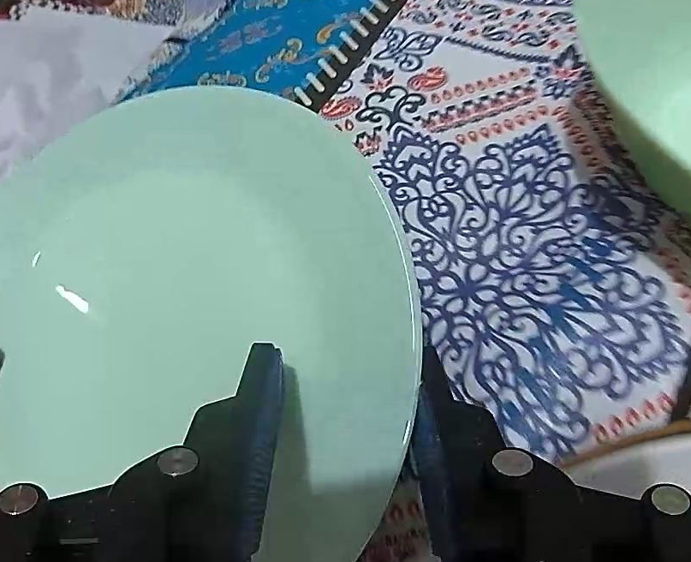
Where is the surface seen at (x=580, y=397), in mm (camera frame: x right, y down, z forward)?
(64, 33, 133)

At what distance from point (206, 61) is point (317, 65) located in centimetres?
6.6

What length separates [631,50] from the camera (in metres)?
0.152

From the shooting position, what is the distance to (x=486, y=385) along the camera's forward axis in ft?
0.476

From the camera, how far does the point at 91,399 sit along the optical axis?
145 millimetres

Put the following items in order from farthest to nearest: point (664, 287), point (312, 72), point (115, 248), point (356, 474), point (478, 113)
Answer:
point (312, 72) → point (478, 113) → point (115, 248) → point (664, 287) → point (356, 474)

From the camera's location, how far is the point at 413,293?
0.116 m

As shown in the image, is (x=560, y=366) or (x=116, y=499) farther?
(x=560, y=366)

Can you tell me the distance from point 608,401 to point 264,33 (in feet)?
0.756

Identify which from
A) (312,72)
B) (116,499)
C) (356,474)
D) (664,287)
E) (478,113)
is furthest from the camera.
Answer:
(312,72)

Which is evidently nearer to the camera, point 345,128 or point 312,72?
point 345,128

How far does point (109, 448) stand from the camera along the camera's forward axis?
0.448 feet

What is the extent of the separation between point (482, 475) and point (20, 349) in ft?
0.505

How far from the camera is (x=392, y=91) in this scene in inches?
8.39

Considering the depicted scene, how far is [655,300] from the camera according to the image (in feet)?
0.439

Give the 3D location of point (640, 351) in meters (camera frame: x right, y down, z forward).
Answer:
(0.082, 0.021, 0.131)

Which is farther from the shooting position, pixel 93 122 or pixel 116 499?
pixel 93 122

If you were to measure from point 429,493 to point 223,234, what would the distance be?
0.093m

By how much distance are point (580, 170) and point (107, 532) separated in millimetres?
172

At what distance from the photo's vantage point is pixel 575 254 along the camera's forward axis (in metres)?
0.154

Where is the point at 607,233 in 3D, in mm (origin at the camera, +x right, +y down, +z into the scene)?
(83, -14, 152)

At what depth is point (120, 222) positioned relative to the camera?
163 mm
